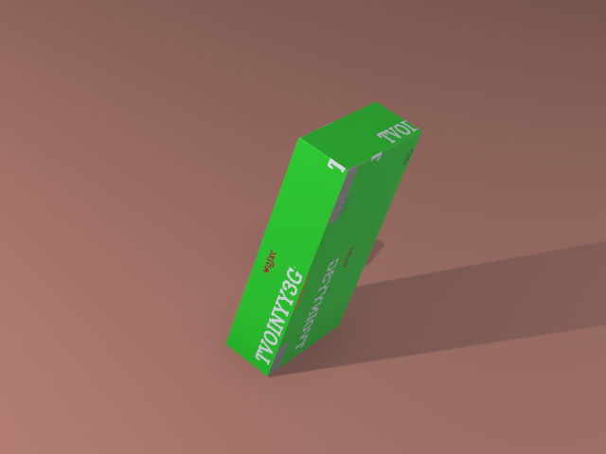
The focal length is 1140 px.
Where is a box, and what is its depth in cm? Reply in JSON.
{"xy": [321, 234], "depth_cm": 71.4}
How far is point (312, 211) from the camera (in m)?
0.71
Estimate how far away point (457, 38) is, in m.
1.33
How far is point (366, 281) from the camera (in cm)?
90.8
